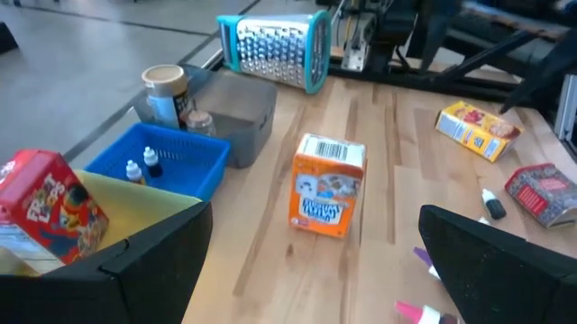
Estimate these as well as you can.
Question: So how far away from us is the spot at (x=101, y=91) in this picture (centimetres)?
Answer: about 211 cm

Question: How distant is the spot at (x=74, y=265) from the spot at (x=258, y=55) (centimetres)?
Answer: about 60 cm

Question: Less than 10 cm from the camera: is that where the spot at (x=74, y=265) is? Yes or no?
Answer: yes

